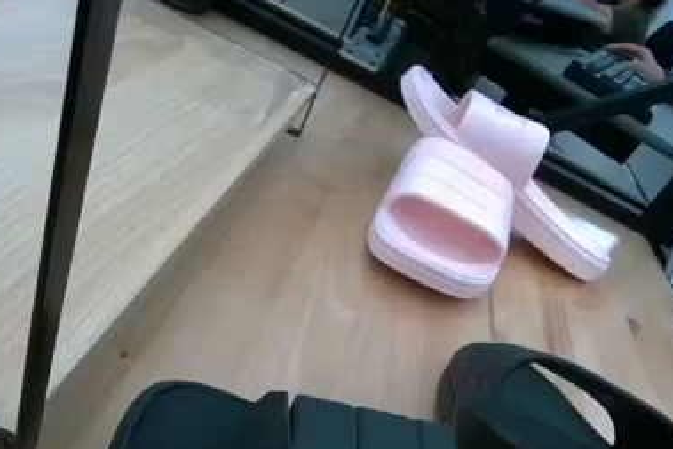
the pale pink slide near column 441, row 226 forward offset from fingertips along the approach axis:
30.4 cm
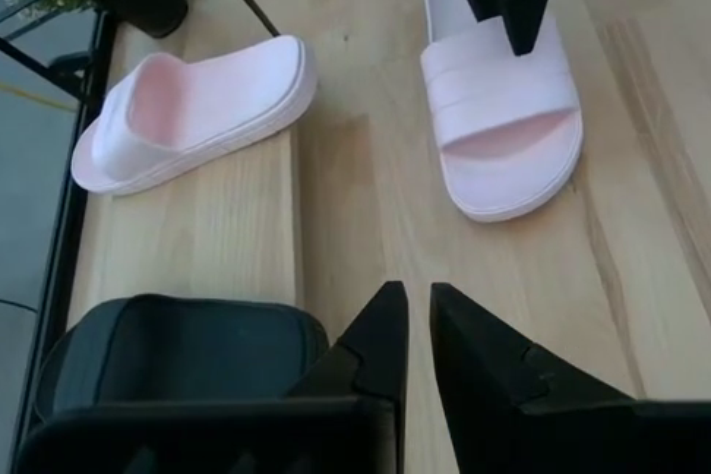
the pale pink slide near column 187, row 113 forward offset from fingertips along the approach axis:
32.0 cm
